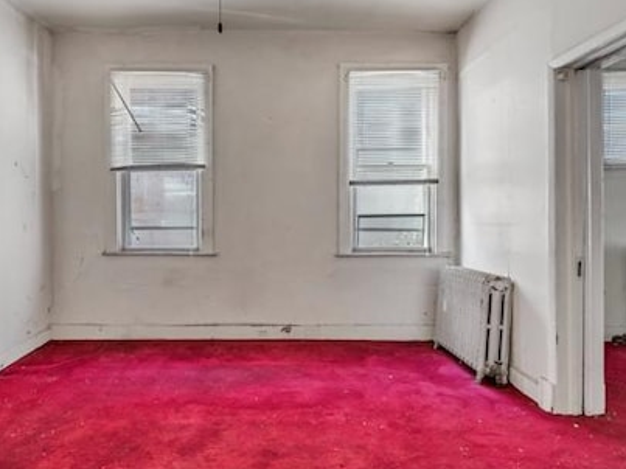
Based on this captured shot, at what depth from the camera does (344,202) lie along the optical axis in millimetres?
4321

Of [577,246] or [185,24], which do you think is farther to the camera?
[185,24]

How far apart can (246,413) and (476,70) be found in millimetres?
3065

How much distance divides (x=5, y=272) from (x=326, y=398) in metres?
2.46

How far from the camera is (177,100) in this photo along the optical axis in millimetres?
4166

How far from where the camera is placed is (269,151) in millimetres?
4242

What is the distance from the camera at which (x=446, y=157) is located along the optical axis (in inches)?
172

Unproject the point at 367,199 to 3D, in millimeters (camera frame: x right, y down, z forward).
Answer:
(472, -319, 4409)

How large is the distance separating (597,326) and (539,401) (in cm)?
55

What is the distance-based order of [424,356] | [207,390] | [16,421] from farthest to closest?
[424,356], [207,390], [16,421]

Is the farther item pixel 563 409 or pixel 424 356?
pixel 424 356

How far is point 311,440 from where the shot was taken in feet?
8.10

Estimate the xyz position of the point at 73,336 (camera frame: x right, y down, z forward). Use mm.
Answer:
(-2109, 892, 4141)

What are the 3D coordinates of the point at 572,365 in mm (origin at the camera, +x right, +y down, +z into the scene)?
(1422, 721, 2860)

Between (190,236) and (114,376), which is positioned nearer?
(114,376)

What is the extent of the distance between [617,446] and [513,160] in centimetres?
171

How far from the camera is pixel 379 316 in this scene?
439 centimetres

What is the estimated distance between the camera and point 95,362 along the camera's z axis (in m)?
3.59

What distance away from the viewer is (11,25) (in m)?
3.44

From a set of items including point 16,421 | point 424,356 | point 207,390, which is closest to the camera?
point 16,421

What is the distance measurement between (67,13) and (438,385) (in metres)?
3.93

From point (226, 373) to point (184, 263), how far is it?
1192mm

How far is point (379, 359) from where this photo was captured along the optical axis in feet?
12.6
